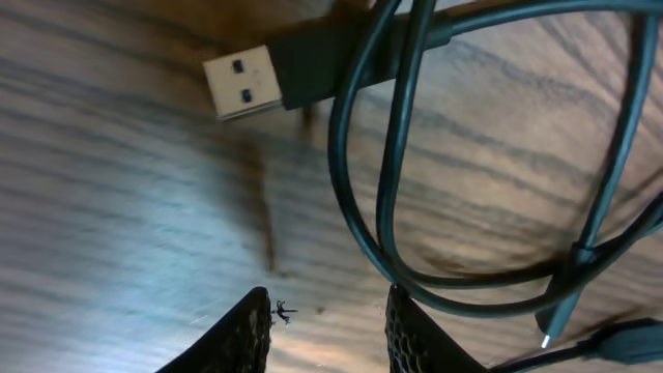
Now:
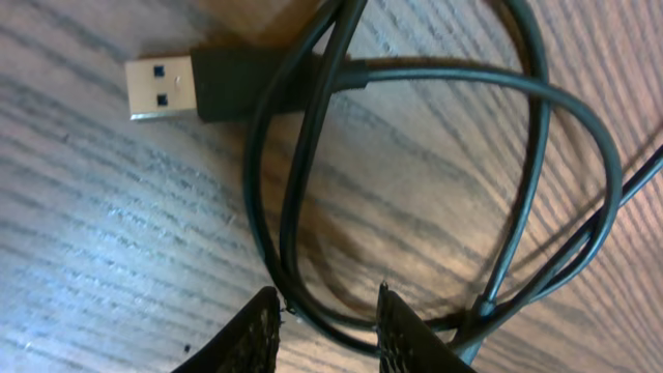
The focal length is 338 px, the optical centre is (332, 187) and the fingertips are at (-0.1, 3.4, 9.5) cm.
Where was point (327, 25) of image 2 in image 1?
out of view
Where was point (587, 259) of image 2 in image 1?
out of view
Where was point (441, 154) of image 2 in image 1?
[559, 78]
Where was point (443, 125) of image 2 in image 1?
[561, 44]
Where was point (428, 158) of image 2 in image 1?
[543, 85]
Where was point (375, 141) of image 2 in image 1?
[485, 80]
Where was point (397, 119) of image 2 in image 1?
[508, 50]
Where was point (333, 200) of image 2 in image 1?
[445, 150]
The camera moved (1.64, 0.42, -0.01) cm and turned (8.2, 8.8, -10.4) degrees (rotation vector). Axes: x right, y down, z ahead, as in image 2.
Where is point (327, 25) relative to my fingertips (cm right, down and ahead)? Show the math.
In image 1: out of view, so can't triangulate
Depth by eye: about 7.6 cm
Right of the camera = (x - centre x) * depth / focal length = (327 - 332) * 7.6 / 338 = -0.1 cm
Down from the camera = (y - centre y) * depth / focal length = (25 - 187) * 7.6 / 338 = -3.6 cm
Offset = (right, down, depth) - fingertips = (-0.1, -3.6, 7.6) - (-0.1, 3.4, 9.5) = (0.0, -7.0, -1.9) cm
Between the fingers? no
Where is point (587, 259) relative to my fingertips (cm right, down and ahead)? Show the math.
In image 1: out of view, so can't triangulate
Depth by eye: about 12.2 cm
Right of the camera: about 9.4 cm
Down from the camera: about 2.6 cm
Offset = (right, down, depth) - fingertips = (9.4, 2.6, 12.2) - (-0.1, 3.4, 9.5) = (9.5, -0.8, 2.7) cm
Between the fingers? no
